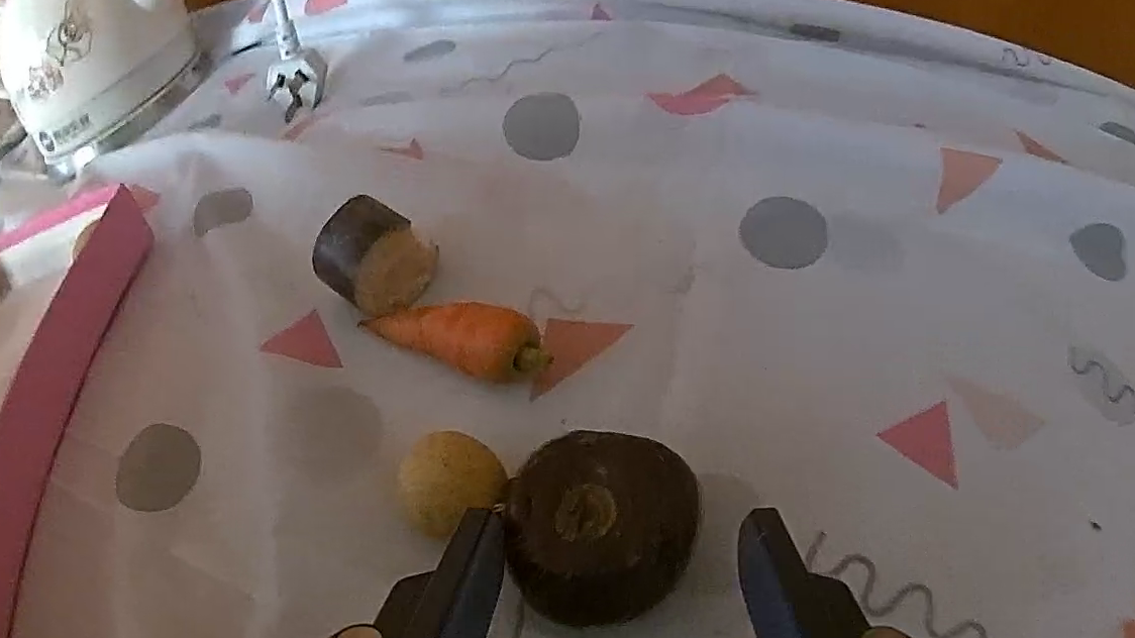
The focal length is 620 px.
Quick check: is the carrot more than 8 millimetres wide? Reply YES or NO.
YES
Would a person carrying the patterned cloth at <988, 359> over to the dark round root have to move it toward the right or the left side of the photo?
left
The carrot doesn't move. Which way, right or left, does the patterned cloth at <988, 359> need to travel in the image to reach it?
left
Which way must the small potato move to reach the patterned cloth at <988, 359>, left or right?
right
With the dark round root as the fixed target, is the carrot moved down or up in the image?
down
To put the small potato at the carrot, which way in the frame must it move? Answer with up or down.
up
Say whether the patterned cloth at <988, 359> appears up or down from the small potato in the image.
up
